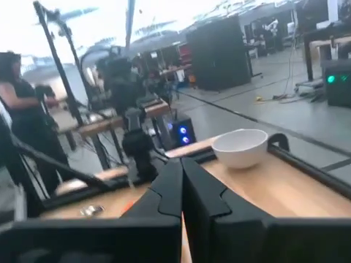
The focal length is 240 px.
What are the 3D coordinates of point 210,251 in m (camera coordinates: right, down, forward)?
(0.010, 0.034, 0.068)

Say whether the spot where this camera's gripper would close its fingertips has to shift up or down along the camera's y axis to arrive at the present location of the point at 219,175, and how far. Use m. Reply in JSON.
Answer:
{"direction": "down", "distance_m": 0.103}

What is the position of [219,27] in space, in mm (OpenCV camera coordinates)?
(938, -2267, 5184)

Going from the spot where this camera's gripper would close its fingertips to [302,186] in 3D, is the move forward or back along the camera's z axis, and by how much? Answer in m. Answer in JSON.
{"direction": "forward", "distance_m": 0.417}

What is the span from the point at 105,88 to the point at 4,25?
3824mm

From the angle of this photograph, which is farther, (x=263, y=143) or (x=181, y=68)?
(x=181, y=68)

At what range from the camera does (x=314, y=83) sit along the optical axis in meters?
4.296

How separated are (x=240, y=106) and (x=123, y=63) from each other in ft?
14.527

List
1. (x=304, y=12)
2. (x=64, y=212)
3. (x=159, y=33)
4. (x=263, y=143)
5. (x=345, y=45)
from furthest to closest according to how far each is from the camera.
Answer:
(x=159, y=33), (x=304, y=12), (x=345, y=45), (x=64, y=212), (x=263, y=143)

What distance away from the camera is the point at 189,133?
3.007m

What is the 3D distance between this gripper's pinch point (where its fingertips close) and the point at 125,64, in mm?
527

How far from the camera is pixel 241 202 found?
6.8 centimetres

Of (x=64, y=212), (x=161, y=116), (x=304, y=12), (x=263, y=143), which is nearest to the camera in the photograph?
(x=263, y=143)

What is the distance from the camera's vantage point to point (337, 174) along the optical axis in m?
2.019

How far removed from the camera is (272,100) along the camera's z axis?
4.644 m

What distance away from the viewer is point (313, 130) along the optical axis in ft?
9.720

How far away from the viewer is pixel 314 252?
37 mm

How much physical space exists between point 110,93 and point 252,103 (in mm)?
4609

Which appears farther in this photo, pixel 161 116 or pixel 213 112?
pixel 213 112

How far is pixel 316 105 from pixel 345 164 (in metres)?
1.934

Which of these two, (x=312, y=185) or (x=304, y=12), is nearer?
(x=312, y=185)

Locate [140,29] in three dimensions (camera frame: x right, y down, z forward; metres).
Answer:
(-0.715, -2.044, 4.681)

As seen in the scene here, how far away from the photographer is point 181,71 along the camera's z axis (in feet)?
17.512

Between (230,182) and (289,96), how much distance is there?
4428 millimetres

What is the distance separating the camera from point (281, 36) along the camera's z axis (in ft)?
16.473

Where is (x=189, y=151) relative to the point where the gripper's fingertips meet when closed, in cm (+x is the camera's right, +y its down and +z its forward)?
(4.6, 5.3, 73.8)

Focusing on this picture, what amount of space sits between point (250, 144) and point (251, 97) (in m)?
4.708
